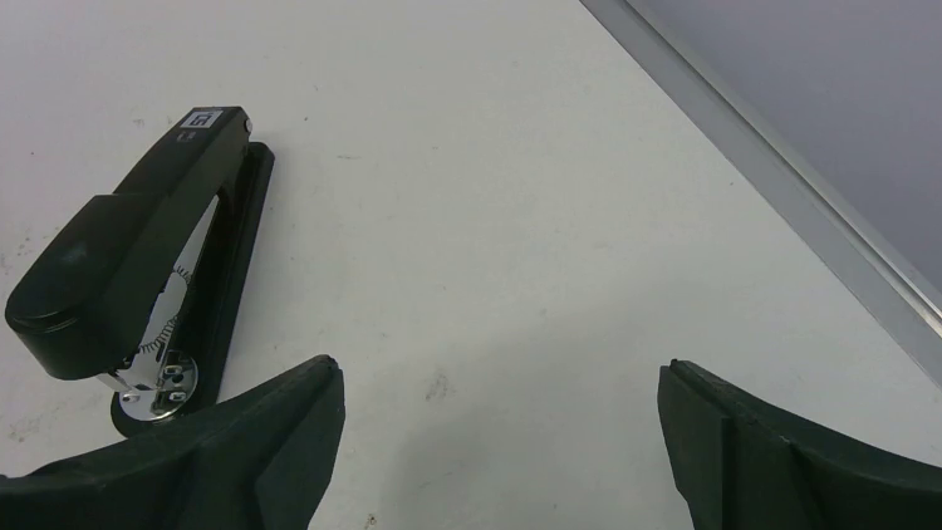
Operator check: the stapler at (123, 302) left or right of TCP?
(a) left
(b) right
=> (a) left
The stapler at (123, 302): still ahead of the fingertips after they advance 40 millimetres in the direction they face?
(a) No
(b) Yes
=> (a) No
